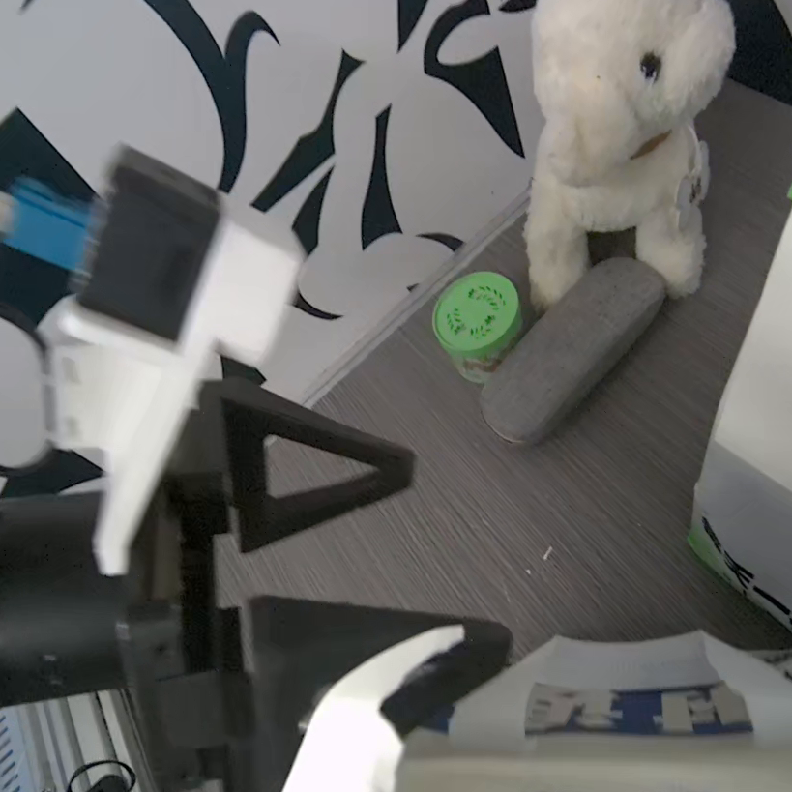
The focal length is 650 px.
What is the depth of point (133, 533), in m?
0.173
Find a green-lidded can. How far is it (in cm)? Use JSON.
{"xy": [478, 308], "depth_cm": 49.5}
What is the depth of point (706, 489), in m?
0.332
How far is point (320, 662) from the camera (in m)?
0.155
